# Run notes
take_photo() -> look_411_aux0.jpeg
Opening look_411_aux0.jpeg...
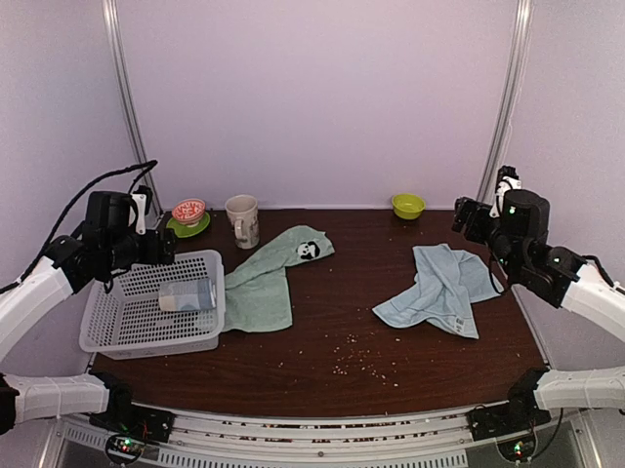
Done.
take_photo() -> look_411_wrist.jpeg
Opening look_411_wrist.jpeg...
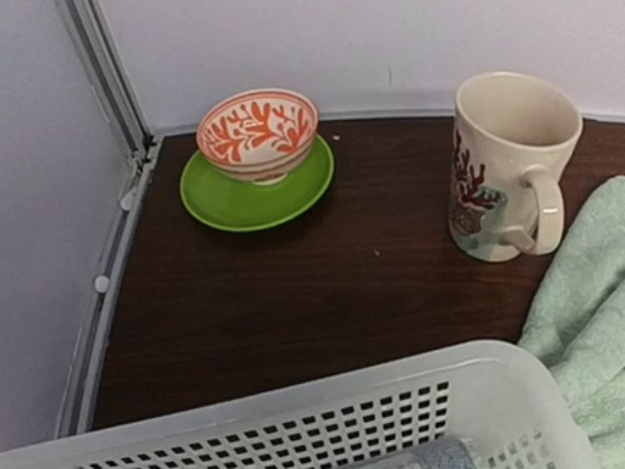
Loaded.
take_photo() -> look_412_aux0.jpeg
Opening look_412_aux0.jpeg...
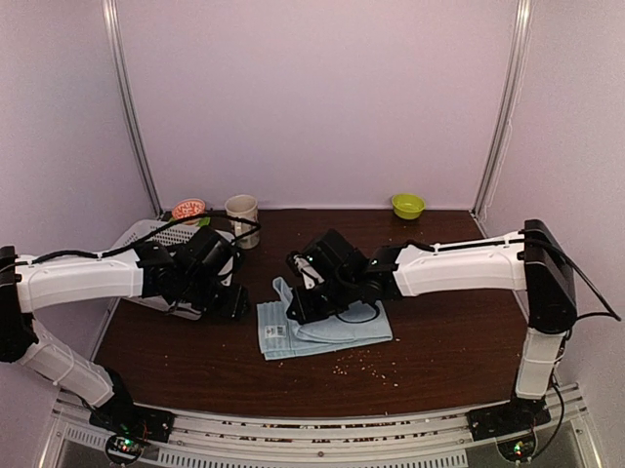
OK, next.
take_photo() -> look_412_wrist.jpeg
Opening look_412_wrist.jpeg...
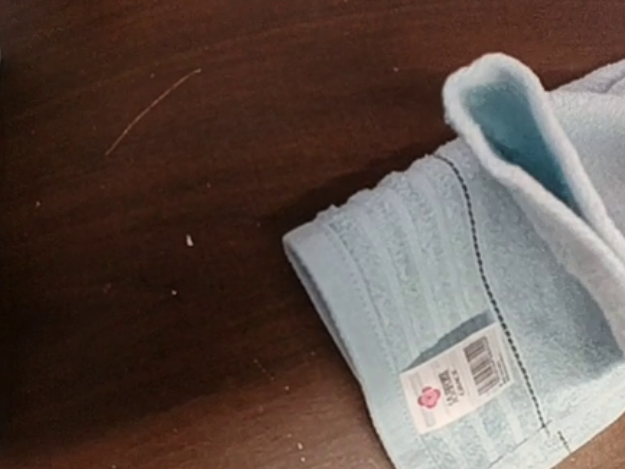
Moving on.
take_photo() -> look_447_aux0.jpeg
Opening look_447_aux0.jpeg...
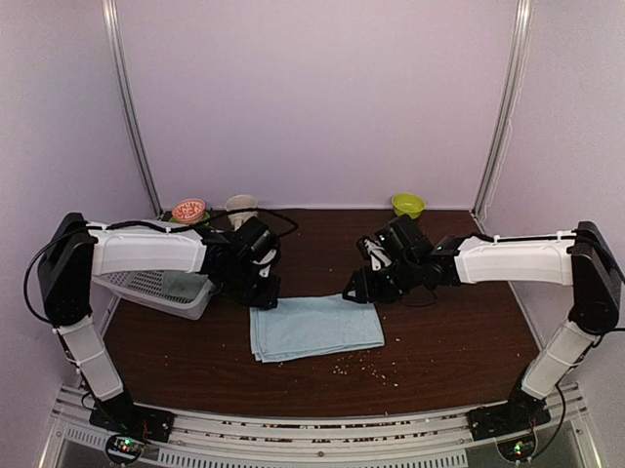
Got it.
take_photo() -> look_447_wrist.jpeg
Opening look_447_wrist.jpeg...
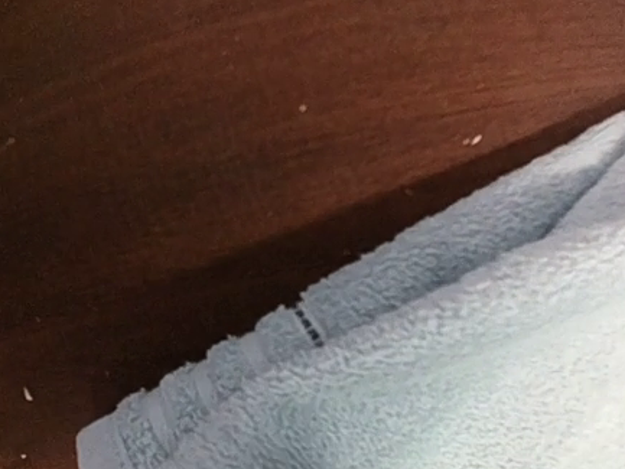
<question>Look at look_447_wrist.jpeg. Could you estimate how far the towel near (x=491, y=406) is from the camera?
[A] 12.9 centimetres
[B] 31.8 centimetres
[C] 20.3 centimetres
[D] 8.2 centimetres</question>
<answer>[A] 12.9 centimetres</answer>
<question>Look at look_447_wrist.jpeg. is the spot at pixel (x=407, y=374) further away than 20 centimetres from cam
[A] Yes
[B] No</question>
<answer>[B] No</answer>
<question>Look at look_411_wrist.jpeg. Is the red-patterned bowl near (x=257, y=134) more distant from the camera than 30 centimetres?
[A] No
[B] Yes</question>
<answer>[B] Yes</answer>
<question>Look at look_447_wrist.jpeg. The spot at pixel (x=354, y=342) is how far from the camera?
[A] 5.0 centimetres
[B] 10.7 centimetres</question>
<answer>[B] 10.7 centimetres</answer>
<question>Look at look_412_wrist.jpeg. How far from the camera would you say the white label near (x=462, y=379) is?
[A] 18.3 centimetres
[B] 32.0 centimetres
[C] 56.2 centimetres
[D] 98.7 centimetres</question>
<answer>[A] 18.3 centimetres</answer>
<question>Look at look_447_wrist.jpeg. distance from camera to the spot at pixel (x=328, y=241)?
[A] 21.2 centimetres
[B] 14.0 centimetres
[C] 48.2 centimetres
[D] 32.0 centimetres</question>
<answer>[B] 14.0 centimetres</answer>
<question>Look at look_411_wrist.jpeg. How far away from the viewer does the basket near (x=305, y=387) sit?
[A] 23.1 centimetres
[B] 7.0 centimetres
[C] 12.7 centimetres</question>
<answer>[A] 23.1 centimetres</answer>
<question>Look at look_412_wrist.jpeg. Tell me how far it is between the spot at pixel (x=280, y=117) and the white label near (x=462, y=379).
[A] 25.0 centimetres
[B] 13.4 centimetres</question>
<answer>[B] 13.4 centimetres</answer>
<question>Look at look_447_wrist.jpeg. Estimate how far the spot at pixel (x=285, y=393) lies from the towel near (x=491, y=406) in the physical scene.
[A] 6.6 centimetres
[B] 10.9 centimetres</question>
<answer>[A] 6.6 centimetres</answer>
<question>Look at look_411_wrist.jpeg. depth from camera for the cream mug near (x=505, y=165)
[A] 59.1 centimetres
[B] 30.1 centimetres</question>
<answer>[B] 30.1 centimetres</answer>
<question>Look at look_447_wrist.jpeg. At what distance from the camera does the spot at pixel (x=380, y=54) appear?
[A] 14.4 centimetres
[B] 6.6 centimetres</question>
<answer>[A] 14.4 centimetres</answer>
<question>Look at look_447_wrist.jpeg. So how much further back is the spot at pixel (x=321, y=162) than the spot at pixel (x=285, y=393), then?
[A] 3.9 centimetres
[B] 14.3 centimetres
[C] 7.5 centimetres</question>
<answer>[A] 3.9 centimetres</answer>
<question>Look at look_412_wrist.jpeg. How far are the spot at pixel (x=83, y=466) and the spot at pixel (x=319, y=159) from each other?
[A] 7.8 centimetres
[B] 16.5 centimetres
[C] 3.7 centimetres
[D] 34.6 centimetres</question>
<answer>[B] 16.5 centimetres</answer>
